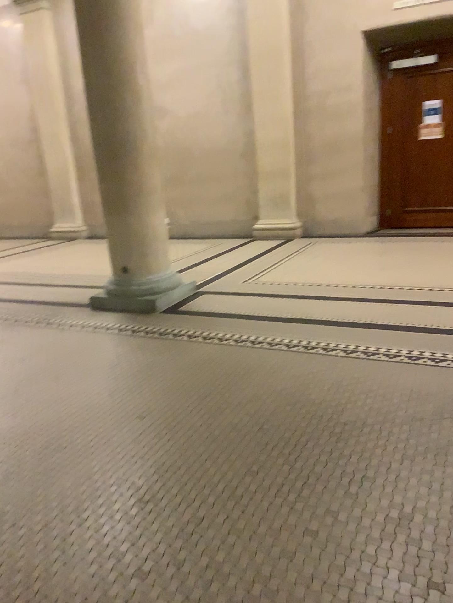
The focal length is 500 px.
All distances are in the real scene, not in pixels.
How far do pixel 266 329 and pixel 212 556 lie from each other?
2.19m

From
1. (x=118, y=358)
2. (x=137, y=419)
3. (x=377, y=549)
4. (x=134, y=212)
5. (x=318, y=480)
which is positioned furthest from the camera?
(x=134, y=212)

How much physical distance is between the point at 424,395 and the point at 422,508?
34.3 inches

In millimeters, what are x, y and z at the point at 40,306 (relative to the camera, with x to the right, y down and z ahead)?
(-1715, 105, 4652)

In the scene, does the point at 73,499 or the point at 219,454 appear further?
the point at 219,454

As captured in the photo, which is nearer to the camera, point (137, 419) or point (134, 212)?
point (137, 419)

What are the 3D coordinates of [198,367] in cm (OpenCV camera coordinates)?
(-17, 45, 313)

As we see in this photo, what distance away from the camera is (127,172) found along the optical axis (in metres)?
4.22

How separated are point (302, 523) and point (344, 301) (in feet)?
8.60

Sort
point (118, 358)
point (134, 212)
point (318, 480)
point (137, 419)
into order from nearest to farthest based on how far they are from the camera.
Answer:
1. point (318, 480)
2. point (137, 419)
3. point (118, 358)
4. point (134, 212)

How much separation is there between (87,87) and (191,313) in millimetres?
2012

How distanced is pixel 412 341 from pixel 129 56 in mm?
3054

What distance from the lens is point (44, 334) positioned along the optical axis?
3.95m

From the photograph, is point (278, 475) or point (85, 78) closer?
point (278, 475)

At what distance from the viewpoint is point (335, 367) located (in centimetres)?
297

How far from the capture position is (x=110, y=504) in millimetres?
1890

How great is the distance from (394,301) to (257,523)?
268 centimetres

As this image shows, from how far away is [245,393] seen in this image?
8.96 feet

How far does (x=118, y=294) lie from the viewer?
14.5 feet

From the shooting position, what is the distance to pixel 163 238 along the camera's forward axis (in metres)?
4.58

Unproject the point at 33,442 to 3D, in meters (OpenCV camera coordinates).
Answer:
(-0.91, 0.70, 2.38)

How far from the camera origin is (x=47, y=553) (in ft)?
5.46

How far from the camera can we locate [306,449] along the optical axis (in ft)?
7.02
